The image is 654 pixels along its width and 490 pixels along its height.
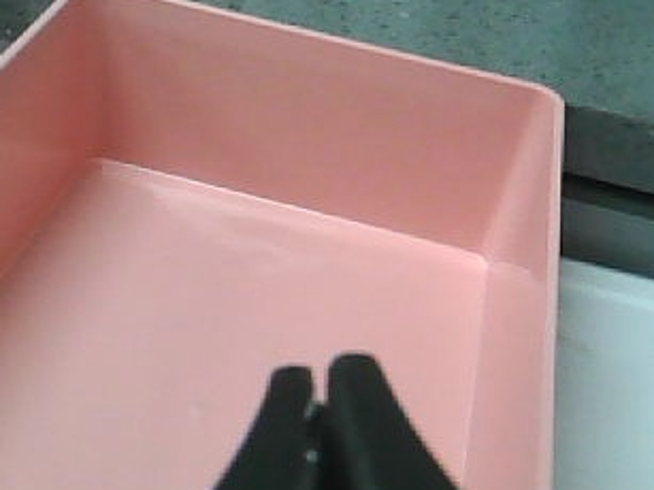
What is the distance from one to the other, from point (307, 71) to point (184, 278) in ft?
0.378

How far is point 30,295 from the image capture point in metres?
0.469

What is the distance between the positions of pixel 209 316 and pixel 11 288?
0.088 meters

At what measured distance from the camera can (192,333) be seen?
0.469 m

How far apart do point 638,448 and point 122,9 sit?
0.312 meters

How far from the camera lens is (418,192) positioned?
1.746ft

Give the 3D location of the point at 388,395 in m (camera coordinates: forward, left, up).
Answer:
(0.103, -0.006, -0.014)

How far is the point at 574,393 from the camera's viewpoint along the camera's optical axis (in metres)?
0.491

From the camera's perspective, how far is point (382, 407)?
0.102 meters

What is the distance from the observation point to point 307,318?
489 mm

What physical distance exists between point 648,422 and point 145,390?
0.225 m

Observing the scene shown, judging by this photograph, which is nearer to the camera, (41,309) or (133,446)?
(133,446)

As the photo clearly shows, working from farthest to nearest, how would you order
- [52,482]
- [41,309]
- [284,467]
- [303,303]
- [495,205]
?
[495,205], [303,303], [41,309], [52,482], [284,467]

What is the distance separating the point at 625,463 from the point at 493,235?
128 millimetres

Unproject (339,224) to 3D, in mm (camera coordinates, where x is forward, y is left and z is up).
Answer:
(547, -7, 11)

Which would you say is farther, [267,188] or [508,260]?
[267,188]

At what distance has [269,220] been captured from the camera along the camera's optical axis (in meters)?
0.539

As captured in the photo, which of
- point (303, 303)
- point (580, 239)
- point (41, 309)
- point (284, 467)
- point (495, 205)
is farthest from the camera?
point (580, 239)

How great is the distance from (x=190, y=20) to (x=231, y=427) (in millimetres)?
195

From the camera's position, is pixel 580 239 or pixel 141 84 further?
pixel 580 239

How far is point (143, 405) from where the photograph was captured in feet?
1.418

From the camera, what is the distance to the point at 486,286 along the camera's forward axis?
20.78 inches

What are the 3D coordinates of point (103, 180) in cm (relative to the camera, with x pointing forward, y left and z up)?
(54.1, 11.6, 3.4)
